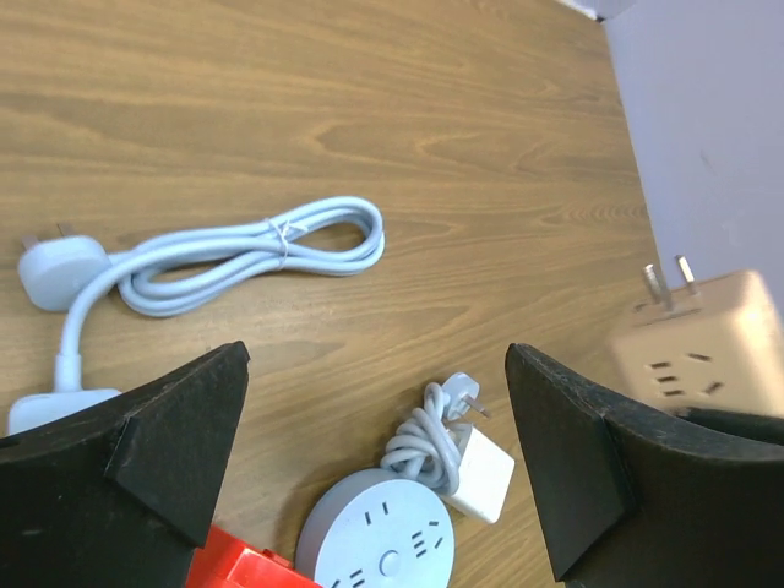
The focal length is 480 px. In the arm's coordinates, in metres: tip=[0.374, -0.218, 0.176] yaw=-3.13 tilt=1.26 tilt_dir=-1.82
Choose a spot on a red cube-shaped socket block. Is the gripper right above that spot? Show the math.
Red cube-shaped socket block: at (227, 562)
Going straight down, the gripper lands at: (212, 392)
Error right in the picture ≈ -0.003 m
Error up in the picture ≈ -0.079 m
Picture right, in the arm's axes = (cos(yaw), sin(yaw)) = (cos(-3.13), sin(-3.13)) = (-1.000, -0.012)
Picture up, in the arm's axes = (-sin(yaw), cos(yaw)) = (0.012, -1.000)
Move = error right × picture right + error up × picture up = -0.003 × (-1.000, -0.012) + (-0.079) × (0.012, -1.000) = (0.002, 0.079) m
Goal = tip + move = (0.374, -0.218) + (0.002, 0.079) = (0.376, -0.139) m
Length of the move = √(0.002² + 0.079²) = 0.079 m
Lined up (within 0.02 m)? 0.079 ≥ 0.02, so no
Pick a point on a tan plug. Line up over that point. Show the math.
Tan plug: at (703, 346)
Going straight down, the gripper lands at: (212, 392)
Error right in the picture ≈ 0.111 m
Error up in the picture ≈ 0.005 m
Picture right, in the arm's axes = (cos(yaw), sin(yaw)) = (cos(-3.13), sin(-3.13)) = (-1.000, -0.012)
Picture up, in the arm's axes = (-sin(yaw), cos(yaw)) = (0.012, -1.000)
Move = error right × picture right + error up × picture up = 0.111 × (-1.000, -0.012) + 0.005 × (0.012, -1.000) = (-0.111, -0.006) m
Goal = tip + move = (0.374, -0.218) + (-0.111, -0.006) = (0.263, -0.224) m
Length of the move = √((-0.111)² + (-0.006)²) = 0.111 m
Lined up before moving (within 0.02 m)? 0.111 ≥ 0.02, so no
